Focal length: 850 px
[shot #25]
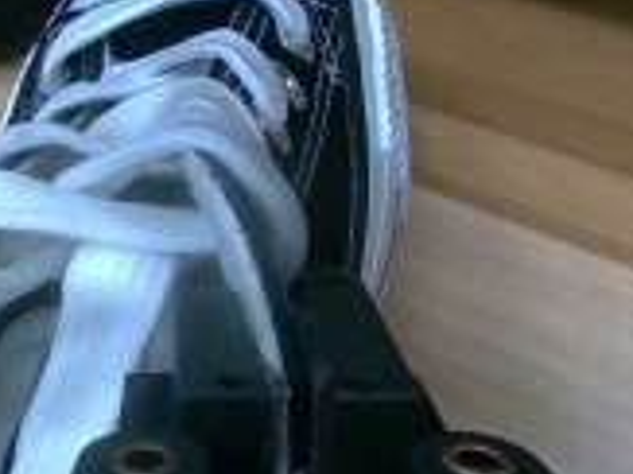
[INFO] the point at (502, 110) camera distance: 26.5 cm
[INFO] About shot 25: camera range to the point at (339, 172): 15.0 cm
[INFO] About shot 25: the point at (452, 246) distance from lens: 24.2 cm
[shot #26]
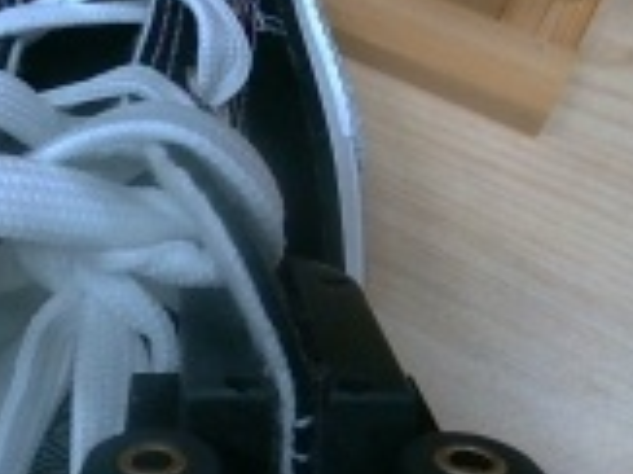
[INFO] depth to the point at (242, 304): 9.5 cm
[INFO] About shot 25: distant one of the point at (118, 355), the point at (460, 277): the point at (460, 277)
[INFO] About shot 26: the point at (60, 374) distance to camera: 10.9 cm
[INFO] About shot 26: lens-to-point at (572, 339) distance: 19.8 cm
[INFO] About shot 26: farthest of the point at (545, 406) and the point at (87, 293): the point at (545, 406)
